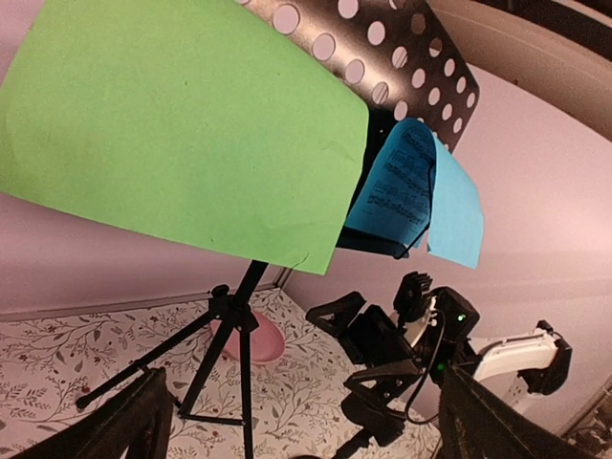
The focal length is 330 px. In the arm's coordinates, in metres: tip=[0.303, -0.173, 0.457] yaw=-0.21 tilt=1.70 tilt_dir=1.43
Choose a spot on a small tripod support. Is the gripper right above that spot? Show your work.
Small tripod support: pixel (230, 308)
Where the gripper would land: below the picture
Offset right in the picture: about -0.016 m
Offset up in the picture: about 0.266 m
Picture right, in the arm's axes = (cos(yaw), sin(yaw)) = (cos(-0.21), sin(-0.21)) = (0.978, -0.208)
Picture up, in the arm's axes = (-sin(yaw), cos(yaw)) = (0.208, 0.978)
Move = offset right * picture right + offset up * picture up = -0.016 * (0.978, -0.208) + 0.266 * (0.208, 0.978) = (0.040, 0.263) m
Goal = tip + move = (0.303, -0.173) + (0.040, 0.263) = (0.343, 0.090) m
Distance to move = sqrt(0.040^2 + 0.263^2) = 0.266 m
Lined up (within 0.02 m)? 0.266 >= 0.02, so no
